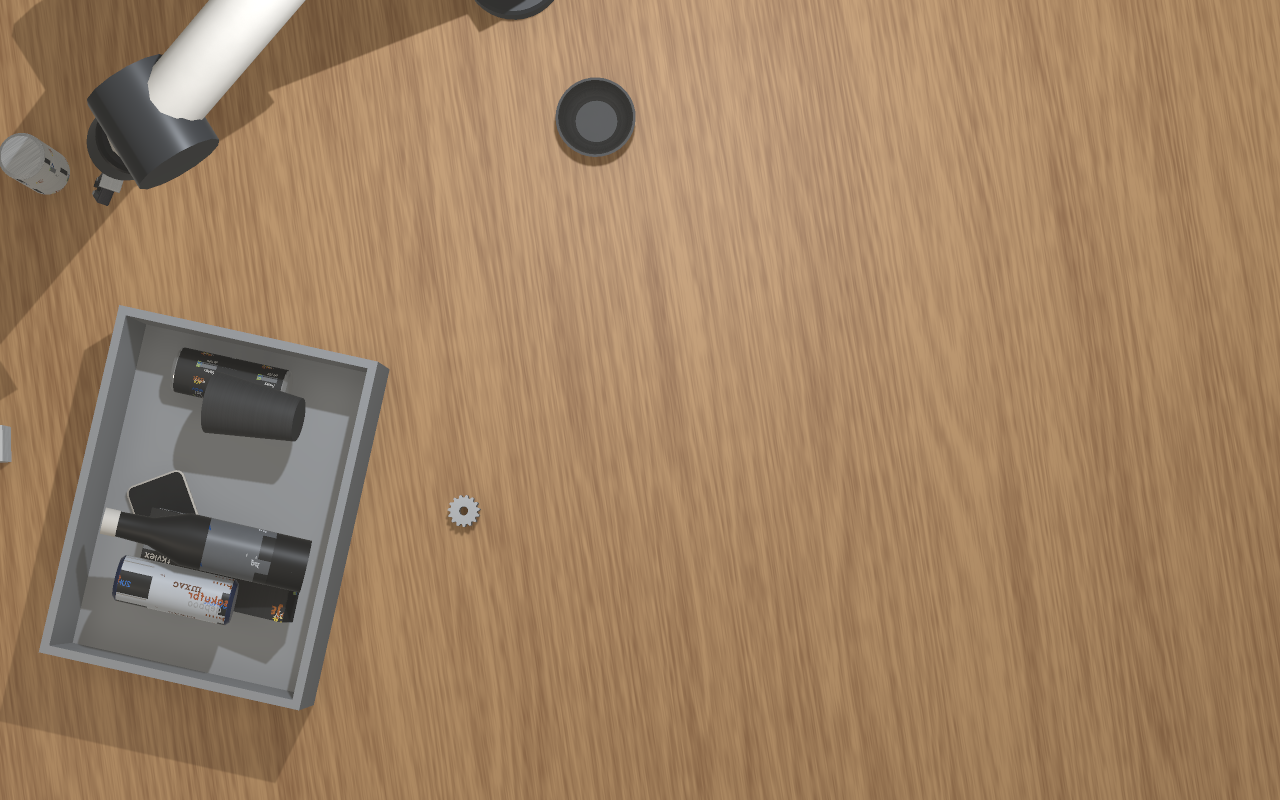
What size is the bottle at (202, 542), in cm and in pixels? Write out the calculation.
True size ≈ 23.0 cm
Edges: (103, 520), (306, 566)
Size in pixels = √((306 - 103)² + (566 - 520)²) = 208 px
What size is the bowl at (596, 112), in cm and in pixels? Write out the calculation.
True size ≈ 9.2 cm
Edges: (596, 77), (596, 156)
Size in pixels = 156 - 77 = 79 px
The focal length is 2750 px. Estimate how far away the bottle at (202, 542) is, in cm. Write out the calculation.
Distance from the camera = focal length × true size / size in pixels = 2750 × 23.0 / 208 = 304.1 cm
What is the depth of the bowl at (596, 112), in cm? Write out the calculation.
Distance from the camera = focal length × true size / size in pixels = 2750 × 9.2 / 79 = 320.3 cm
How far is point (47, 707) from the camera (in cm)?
319.4
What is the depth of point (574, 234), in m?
3.216
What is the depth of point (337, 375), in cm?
320.8
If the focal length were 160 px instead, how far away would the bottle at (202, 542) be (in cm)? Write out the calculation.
Distance from the camera = focal length × true size / size in pixels = 160 × 23.0 / 208 = 17.7 cm
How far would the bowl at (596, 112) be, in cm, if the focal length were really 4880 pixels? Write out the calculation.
Distance from the camera = focal length × true size / size in pixels = 4880 × 9.2 / 79 = 568.3 cm
